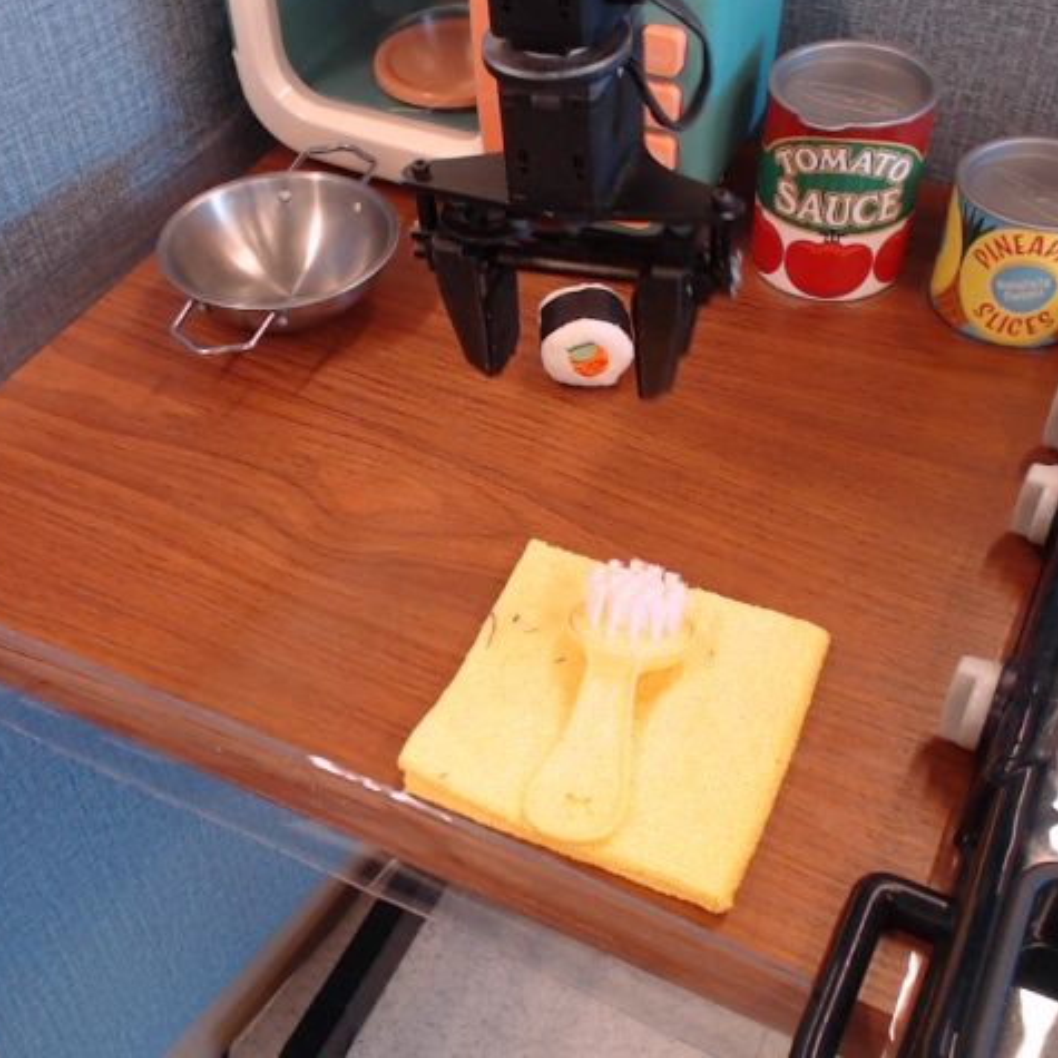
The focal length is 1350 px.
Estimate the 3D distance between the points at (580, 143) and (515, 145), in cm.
1.9
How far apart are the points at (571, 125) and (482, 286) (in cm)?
6.6
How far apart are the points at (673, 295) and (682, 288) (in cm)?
0.3
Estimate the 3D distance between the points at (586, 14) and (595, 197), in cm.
5.2
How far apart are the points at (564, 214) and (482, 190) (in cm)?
2.8
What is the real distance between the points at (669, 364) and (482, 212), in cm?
7.4
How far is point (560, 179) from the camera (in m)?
0.378
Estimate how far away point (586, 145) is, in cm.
36.7
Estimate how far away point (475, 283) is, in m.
0.409
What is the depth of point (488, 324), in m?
0.426
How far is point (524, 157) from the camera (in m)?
0.377
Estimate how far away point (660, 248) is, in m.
0.388
